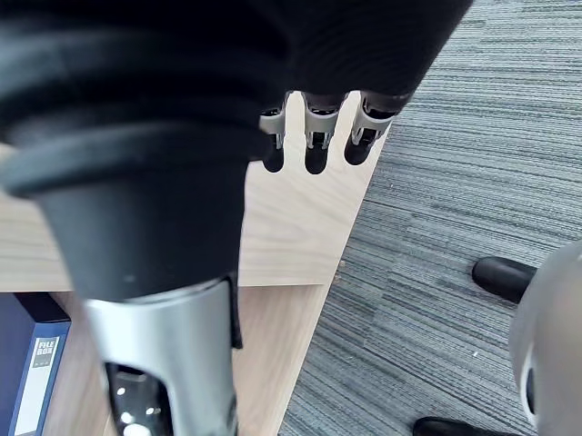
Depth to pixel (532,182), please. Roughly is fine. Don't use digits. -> Fifty-two centimetres.
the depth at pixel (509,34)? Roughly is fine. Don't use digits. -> Fifty-eight centimetres.
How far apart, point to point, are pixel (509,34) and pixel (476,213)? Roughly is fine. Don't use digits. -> Forty centimetres.
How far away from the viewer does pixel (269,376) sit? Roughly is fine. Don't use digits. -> Sixty-five centimetres.
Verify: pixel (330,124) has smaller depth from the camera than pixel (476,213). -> Yep.
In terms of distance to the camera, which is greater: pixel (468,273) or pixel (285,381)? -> Pixel (285,381).
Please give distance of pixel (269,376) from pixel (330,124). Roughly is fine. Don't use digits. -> Sixty-five centimetres.
